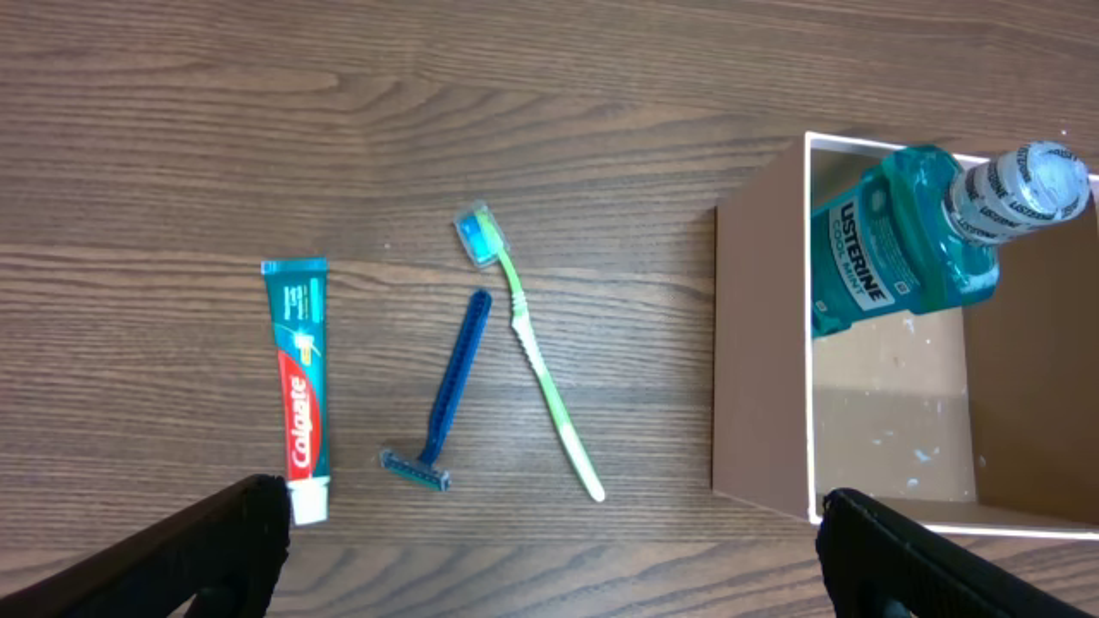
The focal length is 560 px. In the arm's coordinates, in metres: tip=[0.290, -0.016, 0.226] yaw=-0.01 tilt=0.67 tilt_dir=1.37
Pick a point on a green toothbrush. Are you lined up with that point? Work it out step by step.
Green toothbrush: at (534, 351)
Spot straight below the gripper: (486, 448)
Offset right in the image ≈ 0.026 m
Offset up in the image ≈ 0.056 m
Image right, in the arm's axes = (cos(yaw), sin(yaw)) = (cos(-0.01), sin(-0.01)) = (1.000, -0.010)
Image up, in the arm's axes = (-sin(yaw), cos(yaw)) = (0.010, 1.000)
Move = offset right * image right + offset up * image up = 0.026 * (1.000, -0.010) + 0.056 * (0.010, 1.000) = (0.027, 0.056) m
Goal = tip + move = (0.290, -0.016) + (0.027, 0.056) = (0.317, 0.040) m
Distance to move = sqrt(0.027^2 + 0.056^2) = 0.062 m
Lined up (within 0.02 m)? 0.062 >= 0.02, so no
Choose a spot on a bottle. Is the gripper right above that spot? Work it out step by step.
Bottle: at (902, 241)
Spot straight below the gripper: (486, 448)
Offset right in the image ≈ 0.177 m
Offset up in the image ≈ 0.096 m
Image right, in the arm's axes = (cos(yaw), sin(yaw)) = (cos(-0.01), sin(-0.01)) = (1.000, -0.010)
Image up, in the arm's axes = (-sin(yaw), cos(yaw)) = (0.010, 1.000)
Move = offset right * image right + offset up * image up = 0.177 * (1.000, -0.010) + 0.096 * (0.010, 1.000) = (0.178, 0.094) m
Goal = tip + move = (0.290, -0.016) + (0.178, 0.094) = (0.468, 0.078) m
Distance to move = sqrt(0.178^2 + 0.094^2) = 0.201 m
Lined up (within 0.02 m)? 0.201 >= 0.02, so no
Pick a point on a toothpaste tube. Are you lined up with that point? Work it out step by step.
Toothpaste tube: at (299, 387)
Spot straight below the gripper: (486, 448)
Offset right in the image ≈ -0.100 m
Offset up in the image ≈ 0.032 m
Image right, in the arm's axes = (cos(yaw), sin(yaw)) = (cos(-0.01), sin(-0.01)) = (1.000, -0.010)
Image up, in the arm's axes = (-sin(yaw), cos(yaw)) = (0.010, 1.000)
Move = offset right * image right + offset up * image up = -0.100 * (1.000, -0.010) + 0.032 * (0.010, 1.000) = (-0.100, 0.033) m
Goal = tip + move = (0.290, -0.016) + (-0.100, 0.033) = (0.190, 0.017) m
Distance to move = sqrt((-0.100)^2 + 0.033^2) = 0.105 m
Lined up (within 0.02 m)? 0.105 >= 0.02, so no
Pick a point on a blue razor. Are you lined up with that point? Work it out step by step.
Blue razor: at (450, 387)
Spot straight below the gripper: (486, 448)
Offset right in the image ≈ -0.021 m
Offset up in the image ≈ 0.035 m
Image right, in the arm's axes = (cos(yaw), sin(yaw)) = (cos(-0.01), sin(-0.01)) = (1.000, -0.010)
Image up, in the arm's axes = (-sin(yaw), cos(yaw)) = (0.010, 1.000)
Move = offset right * image right + offset up * image up = -0.021 * (1.000, -0.010) + 0.035 * (0.010, 1.000) = (-0.021, 0.035) m
Goal = tip + move = (0.290, -0.016) + (-0.021, 0.035) = (0.269, 0.019) m
Distance to move = sqrt((-0.021)^2 + 0.035^2) = 0.041 m
Lined up (within 0.02 m)? 0.041 >= 0.02, so no
